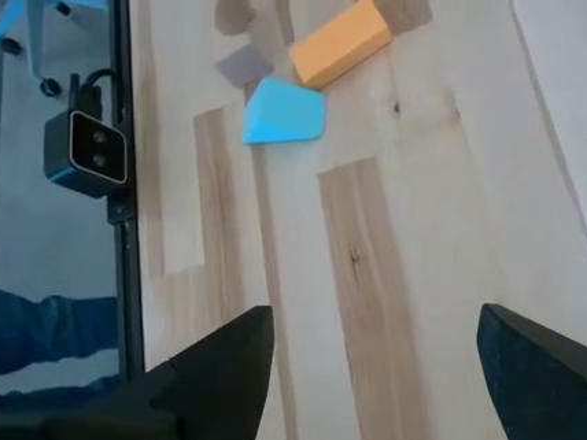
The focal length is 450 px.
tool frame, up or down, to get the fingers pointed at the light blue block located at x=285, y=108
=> up
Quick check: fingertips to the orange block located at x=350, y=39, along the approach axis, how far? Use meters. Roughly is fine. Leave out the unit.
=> 0.20
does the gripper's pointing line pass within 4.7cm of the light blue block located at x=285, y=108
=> no
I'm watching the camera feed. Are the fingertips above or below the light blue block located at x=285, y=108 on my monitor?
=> below
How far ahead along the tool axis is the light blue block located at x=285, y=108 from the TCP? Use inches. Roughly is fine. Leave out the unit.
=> 8
